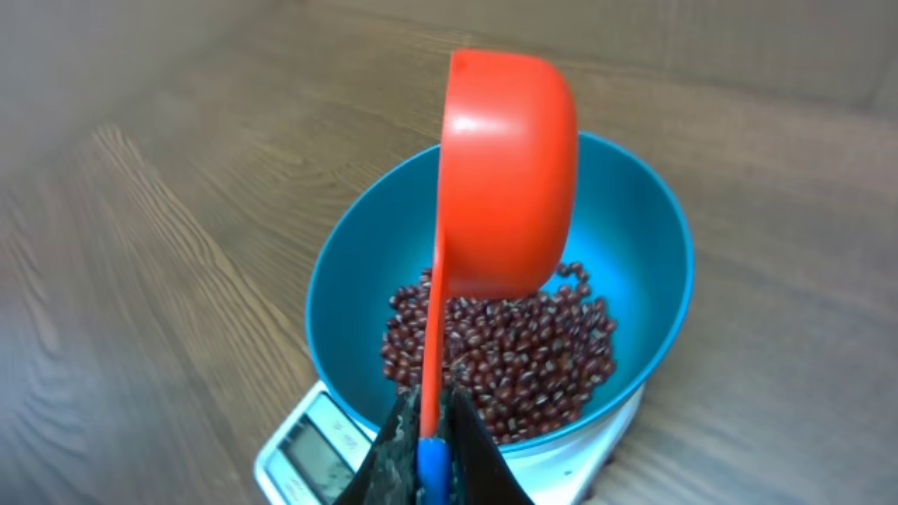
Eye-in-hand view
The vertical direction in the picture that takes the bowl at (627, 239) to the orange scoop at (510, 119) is up.
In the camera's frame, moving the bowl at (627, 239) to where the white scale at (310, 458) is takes 0.166 metres to the left, 0.123 metres down and 0.032 metres forward.
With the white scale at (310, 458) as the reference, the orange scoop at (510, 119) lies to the right in the picture.
